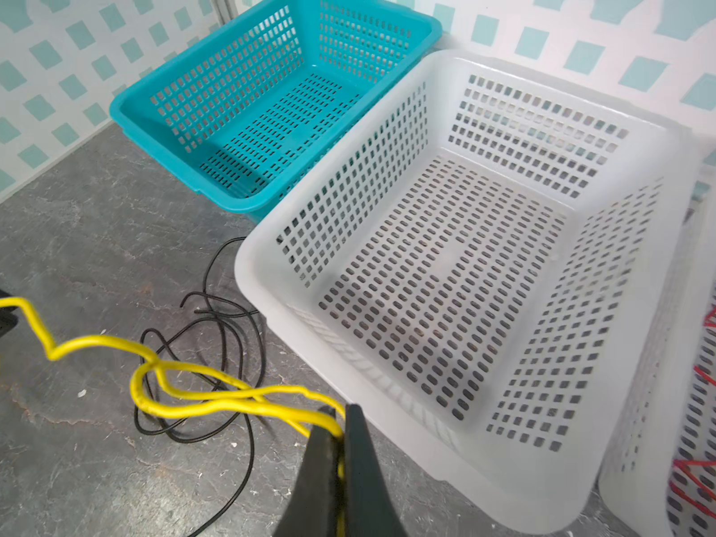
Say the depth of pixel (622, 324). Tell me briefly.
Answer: Roughly 21.0 cm from the viewpoint.
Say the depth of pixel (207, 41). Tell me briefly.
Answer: Roughly 37.9 cm from the viewpoint.
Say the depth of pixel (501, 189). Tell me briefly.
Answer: Roughly 37.8 cm from the viewpoint.
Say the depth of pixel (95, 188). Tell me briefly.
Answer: Roughly 41.8 cm from the viewpoint.
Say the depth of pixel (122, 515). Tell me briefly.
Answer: Roughly 25.4 cm from the viewpoint.
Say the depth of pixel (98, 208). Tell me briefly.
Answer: Roughly 40.2 cm from the viewpoint.
